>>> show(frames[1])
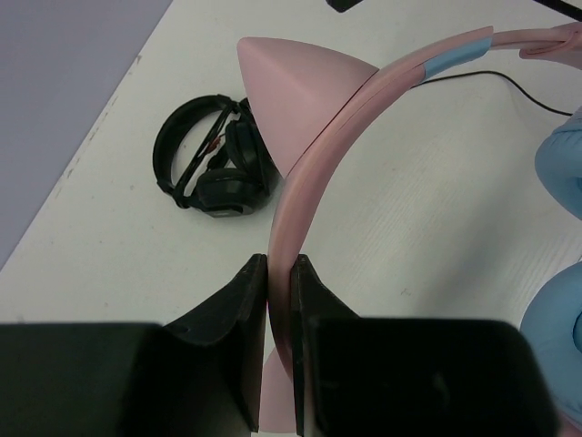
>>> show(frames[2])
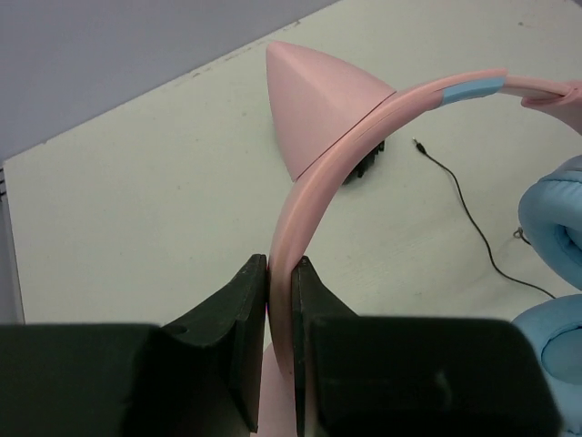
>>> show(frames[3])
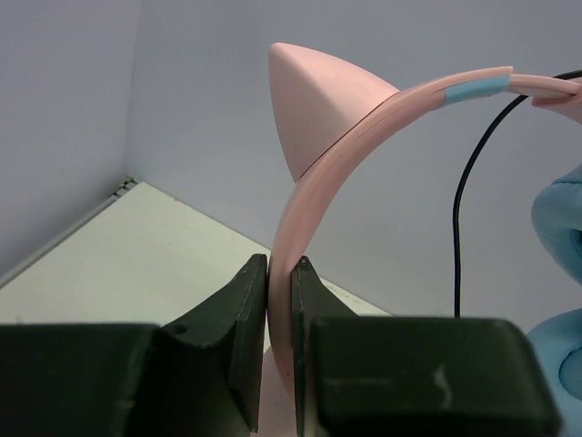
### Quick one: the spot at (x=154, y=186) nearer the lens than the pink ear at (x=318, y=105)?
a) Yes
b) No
b) No

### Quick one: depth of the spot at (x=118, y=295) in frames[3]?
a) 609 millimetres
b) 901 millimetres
a) 609 millimetres

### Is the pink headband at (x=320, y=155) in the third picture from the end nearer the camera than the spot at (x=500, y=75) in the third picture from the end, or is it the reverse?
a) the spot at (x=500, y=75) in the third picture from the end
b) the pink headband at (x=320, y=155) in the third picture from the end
b) the pink headband at (x=320, y=155) in the third picture from the end

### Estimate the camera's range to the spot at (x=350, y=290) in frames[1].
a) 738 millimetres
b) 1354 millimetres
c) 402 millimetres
c) 402 millimetres

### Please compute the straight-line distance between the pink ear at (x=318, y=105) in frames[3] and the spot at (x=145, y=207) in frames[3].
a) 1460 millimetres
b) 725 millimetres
b) 725 millimetres

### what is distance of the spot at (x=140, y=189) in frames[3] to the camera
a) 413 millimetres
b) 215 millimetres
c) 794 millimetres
c) 794 millimetres

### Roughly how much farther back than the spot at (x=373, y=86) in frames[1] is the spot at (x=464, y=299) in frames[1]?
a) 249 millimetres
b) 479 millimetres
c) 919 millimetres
a) 249 millimetres

